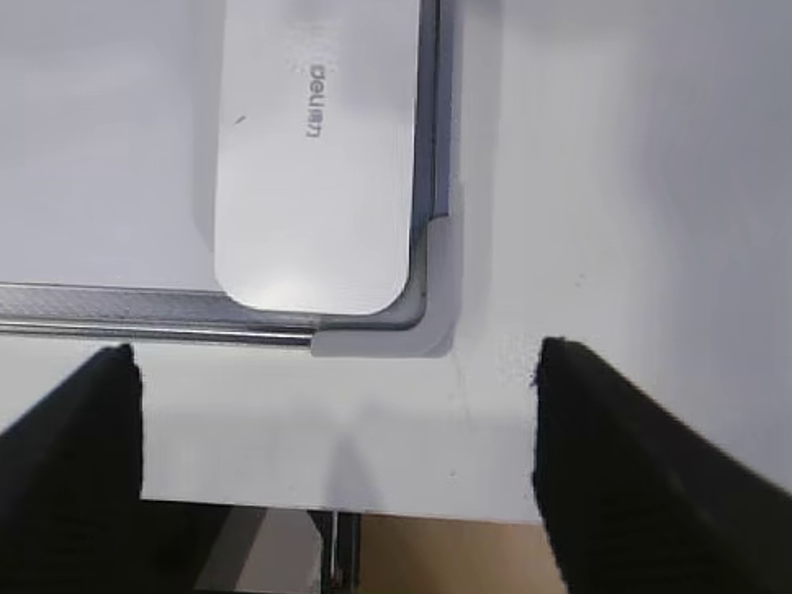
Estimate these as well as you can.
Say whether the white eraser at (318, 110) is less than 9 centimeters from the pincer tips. no
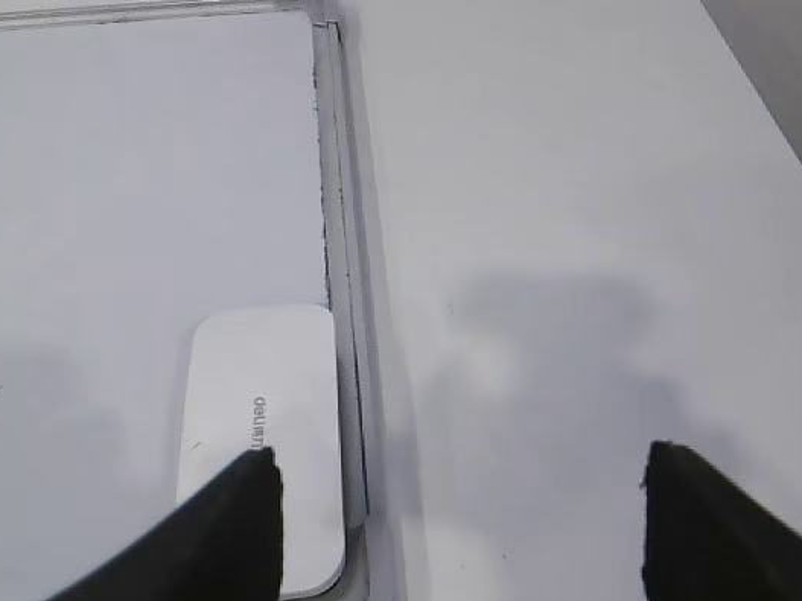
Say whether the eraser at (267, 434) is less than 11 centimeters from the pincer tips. no
